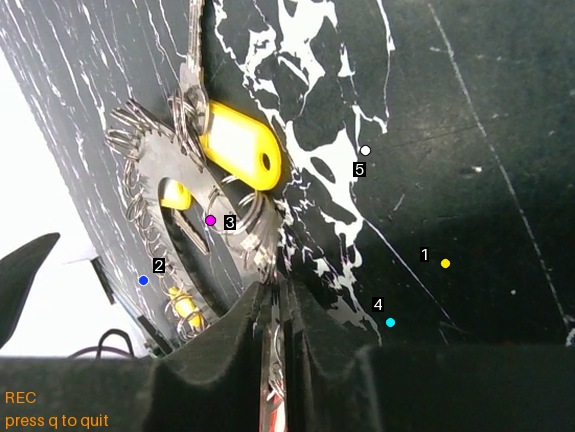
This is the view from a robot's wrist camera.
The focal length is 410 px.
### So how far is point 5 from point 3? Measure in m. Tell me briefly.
The distance of point 5 from point 3 is about 0.086 m.

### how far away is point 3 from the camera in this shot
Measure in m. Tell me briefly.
From where the picture was taken, point 3 is about 0.165 m away.

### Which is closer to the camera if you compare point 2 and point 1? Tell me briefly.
Between point 2 and point 1, the one that comes first in depth is point 1.

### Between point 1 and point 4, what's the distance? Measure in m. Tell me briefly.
The distance of point 1 from point 4 is about 0.032 m.

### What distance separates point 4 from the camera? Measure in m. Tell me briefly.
Looking through the camera, point 4 is about 0.115 m away.

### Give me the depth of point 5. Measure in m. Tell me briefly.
Point 5 appears at a camera distance of 0.096 m.

